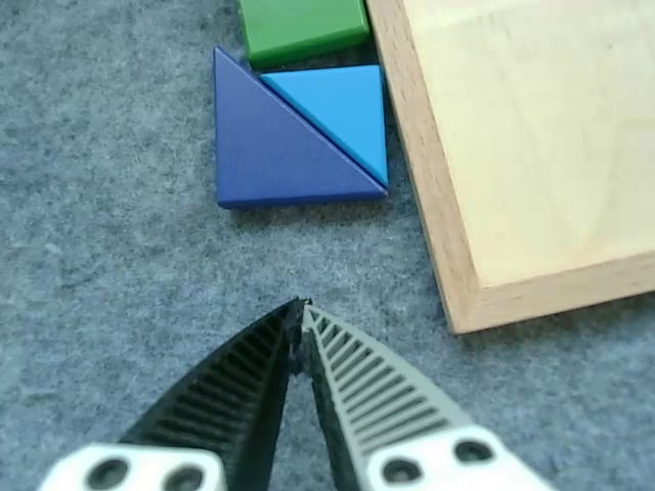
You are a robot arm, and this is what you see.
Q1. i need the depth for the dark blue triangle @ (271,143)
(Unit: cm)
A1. About 12.7 cm from the camera.

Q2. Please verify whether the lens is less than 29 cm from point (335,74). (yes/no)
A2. Yes

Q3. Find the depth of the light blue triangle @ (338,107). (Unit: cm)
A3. 12.6 cm from the camera.

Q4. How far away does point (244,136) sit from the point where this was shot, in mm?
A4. It's 128 mm away.

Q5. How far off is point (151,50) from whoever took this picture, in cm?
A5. Estimated at 14.3 cm.

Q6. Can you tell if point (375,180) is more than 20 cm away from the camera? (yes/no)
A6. No

